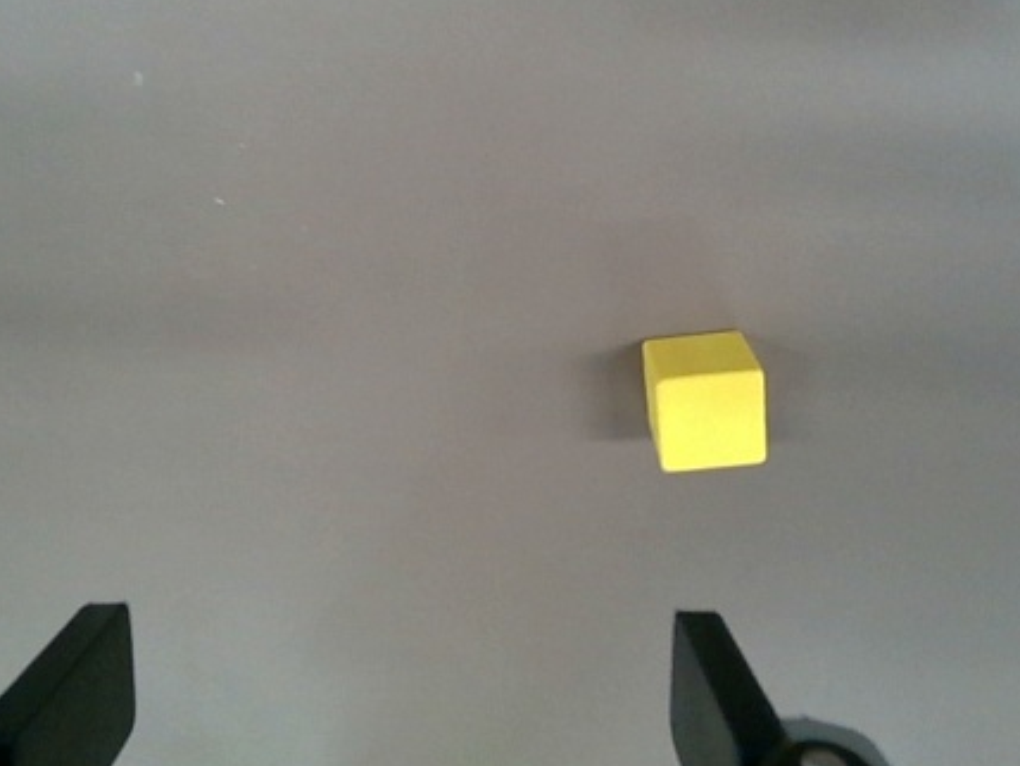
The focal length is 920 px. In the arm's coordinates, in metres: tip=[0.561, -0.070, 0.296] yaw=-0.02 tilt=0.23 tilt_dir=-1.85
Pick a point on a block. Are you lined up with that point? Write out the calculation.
Block: at (707, 388)
Where the gripper would land: (478, 217)
Error right in the image ≈ 0.106 m
Error up in the image ≈ -0.070 m
Image right, in the arm's axes = (cos(yaw), sin(yaw)) = (cos(-0.02), sin(-0.02)) = (1.000, -0.020)
Image up, in the arm's axes = (-sin(yaw), cos(yaw)) = (0.020, 1.000)
Move = error right × image right + error up × image up = 0.106 × (1.000, -0.020) + (-0.070) × (0.020, 1.000) = (0.105, -0.072) m
Goal = tip + move = (0.561, -0.070) + (0.105, -0.072) = (0.666, -0.142) m
Length of the move = √(0.105² + (-0.072)²) = 0.127 m
Lined up (within 0.02 m)? 0.127 ≥ 0.02, so no
